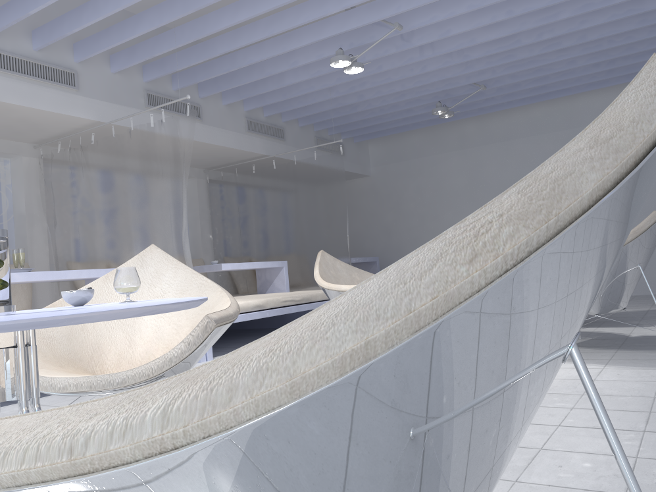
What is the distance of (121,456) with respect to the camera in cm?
35

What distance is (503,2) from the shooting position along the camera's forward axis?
4.62m

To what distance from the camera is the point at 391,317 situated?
361mm

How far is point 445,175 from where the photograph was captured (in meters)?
8.31

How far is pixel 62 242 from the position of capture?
17.0ft

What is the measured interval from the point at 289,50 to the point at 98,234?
7.41 ft

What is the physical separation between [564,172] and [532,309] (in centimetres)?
11

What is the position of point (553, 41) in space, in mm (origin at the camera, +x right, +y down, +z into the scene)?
(2086, -1891, 5421)

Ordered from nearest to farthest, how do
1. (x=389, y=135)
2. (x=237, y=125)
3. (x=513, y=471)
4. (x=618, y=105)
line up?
(x=618, y=105), (x=513, y=471), (x=237, y=125), (x=389, y=135)

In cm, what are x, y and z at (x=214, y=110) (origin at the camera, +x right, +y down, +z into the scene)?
(-119, -142, 612)

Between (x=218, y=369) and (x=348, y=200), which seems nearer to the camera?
(x=218, y=369)

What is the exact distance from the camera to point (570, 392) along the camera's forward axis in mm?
2377

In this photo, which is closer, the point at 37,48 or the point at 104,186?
the point at 37,48

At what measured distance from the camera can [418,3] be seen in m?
4.26

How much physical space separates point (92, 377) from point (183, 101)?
4.34 m

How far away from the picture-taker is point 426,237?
8.46 m

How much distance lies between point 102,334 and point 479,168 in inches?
260

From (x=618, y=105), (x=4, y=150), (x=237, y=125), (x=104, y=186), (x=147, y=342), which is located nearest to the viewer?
(x=618, y=105)

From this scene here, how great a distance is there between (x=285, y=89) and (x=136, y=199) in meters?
2.28

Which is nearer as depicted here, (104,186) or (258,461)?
(258,461)

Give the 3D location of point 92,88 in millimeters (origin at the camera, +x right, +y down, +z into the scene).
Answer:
(-1969, -1314, 4878)

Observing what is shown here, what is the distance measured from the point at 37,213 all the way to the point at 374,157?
500 centimetres

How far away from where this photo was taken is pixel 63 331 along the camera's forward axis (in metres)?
2.28
